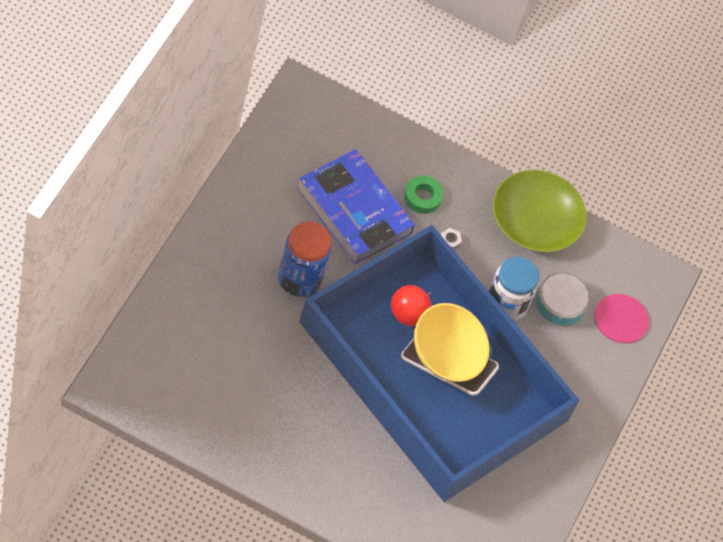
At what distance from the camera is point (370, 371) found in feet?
12.517

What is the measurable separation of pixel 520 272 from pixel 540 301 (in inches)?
3.52

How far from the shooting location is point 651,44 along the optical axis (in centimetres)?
542.9

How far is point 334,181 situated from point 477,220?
9.86 inches

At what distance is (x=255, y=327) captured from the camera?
12.820 ft

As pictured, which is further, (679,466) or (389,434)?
(679,466)

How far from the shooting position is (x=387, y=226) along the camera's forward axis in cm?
400.7

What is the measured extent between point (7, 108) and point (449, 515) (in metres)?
1.704

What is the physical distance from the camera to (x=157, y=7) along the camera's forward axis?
17.262 feet

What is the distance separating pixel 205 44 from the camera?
3824 millimetres

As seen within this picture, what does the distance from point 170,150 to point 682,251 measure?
1565 millimetres

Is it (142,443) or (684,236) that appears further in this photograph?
(684,236)

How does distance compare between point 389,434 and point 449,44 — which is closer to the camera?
point 389,434

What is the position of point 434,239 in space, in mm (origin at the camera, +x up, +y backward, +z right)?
(51, -3970, 118)

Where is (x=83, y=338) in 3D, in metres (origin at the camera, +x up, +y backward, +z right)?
(-0.112, -4.056, -0.461)

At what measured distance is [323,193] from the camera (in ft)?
13.185

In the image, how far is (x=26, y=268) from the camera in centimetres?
349.4

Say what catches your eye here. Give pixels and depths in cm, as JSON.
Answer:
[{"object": "bowl", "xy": [539, 211], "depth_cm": 410.2}, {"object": "coaster", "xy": [621, 318], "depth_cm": 402.2}]
